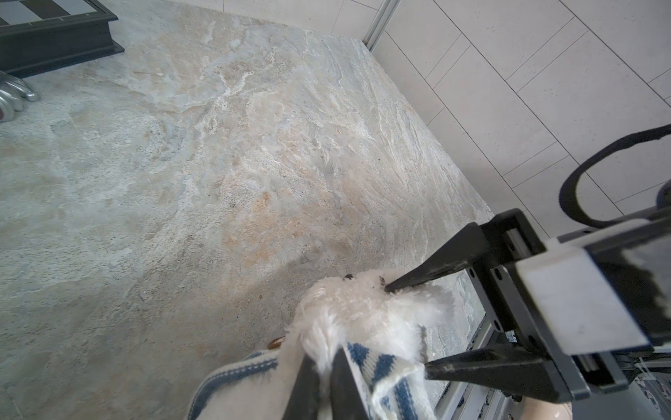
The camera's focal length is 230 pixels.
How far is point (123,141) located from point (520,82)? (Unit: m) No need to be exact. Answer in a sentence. The distance from point (123,141) to point (520,82) is 0.77 metres.
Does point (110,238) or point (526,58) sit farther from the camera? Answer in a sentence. Seen from the camera, of point (110,238) and point (526,58) the further one is point (526,58).
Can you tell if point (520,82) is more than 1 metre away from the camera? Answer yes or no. No.
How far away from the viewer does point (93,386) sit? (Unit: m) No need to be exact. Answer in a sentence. The estimated depth of point (93,386) from the camera is 0.17 metres.
